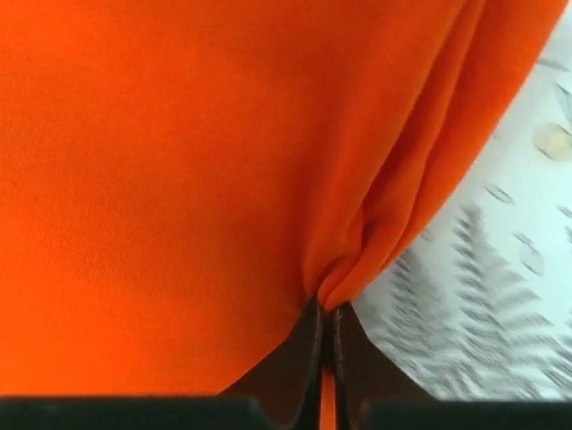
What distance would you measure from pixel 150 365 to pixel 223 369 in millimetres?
22

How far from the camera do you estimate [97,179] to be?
14.1 cm

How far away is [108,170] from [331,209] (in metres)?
0.061

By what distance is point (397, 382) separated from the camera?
0.271 ft

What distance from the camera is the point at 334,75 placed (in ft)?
0.406

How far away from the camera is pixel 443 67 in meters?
0.116

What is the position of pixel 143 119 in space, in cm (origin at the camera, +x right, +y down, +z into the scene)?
(-3.6, -2.4, 13.5)

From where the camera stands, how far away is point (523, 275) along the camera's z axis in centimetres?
13.9

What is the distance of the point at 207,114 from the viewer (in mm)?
132

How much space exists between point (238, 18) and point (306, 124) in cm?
2.9

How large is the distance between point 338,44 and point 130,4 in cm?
5.0

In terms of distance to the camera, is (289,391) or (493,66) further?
(493,66)

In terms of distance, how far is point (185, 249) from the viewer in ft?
0.473

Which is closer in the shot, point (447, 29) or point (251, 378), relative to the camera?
point (251, 378)

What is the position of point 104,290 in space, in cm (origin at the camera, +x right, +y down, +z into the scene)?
(-5.2, 2.2, 15.1)

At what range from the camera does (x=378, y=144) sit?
12.1cm

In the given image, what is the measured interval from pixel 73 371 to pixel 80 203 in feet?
0.184

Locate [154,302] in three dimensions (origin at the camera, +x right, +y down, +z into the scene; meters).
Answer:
(-0.038, 0.025, 0.150)

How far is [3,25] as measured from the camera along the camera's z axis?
0.133 m

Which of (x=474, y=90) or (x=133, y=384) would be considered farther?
(x=133, y=384)

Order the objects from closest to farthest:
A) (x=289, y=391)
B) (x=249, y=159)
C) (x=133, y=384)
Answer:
(x=289, y=391), (x=249, y=159), (x=133, y=384)

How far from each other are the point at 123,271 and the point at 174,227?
0.068 ft

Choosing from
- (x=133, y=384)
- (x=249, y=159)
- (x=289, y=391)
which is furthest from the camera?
(x=133, y=384)
